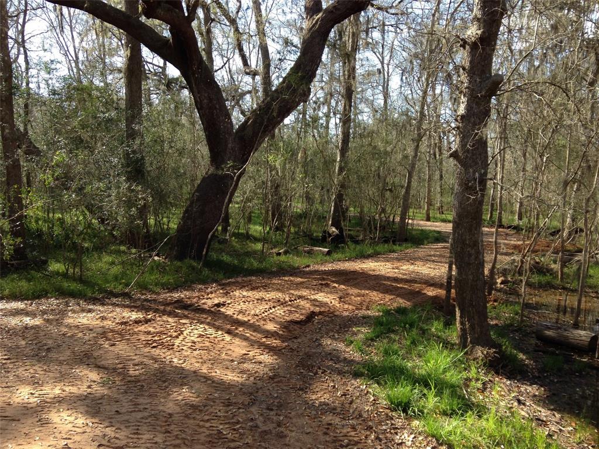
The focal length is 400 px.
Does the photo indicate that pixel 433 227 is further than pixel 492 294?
Yes

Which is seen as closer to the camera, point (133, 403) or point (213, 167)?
point (133, 403)

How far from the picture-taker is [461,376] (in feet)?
16.8

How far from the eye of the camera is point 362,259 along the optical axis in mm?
12664

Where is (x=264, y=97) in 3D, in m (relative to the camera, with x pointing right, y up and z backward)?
(-1.01, 3.64, -11.31)

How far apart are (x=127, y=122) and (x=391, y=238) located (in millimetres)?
10585

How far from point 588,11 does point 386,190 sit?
865cm

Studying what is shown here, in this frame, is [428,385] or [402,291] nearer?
[428,385]

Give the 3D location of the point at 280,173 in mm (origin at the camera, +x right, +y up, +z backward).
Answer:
(-616, 1638, -12797)

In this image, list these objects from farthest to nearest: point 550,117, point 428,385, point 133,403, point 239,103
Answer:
1. point 239,103
2. point 550,117
3. point 428,385
4. point 133,403

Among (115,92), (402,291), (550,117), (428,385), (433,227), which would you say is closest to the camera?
(428,385)

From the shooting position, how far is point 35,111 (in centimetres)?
1041

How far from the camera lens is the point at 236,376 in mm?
4652

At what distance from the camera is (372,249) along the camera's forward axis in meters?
14.0

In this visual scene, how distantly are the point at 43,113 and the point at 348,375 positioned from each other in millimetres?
9655

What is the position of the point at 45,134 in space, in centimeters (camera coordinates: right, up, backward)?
(-595, 210, -925)

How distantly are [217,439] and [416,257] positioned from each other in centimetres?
1085

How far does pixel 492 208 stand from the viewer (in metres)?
25.9

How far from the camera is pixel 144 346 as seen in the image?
519 cm

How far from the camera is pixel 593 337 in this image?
255 inches

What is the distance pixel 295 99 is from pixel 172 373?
303 inches

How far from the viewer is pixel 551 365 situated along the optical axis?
597 centimetres

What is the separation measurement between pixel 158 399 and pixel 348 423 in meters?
1.95
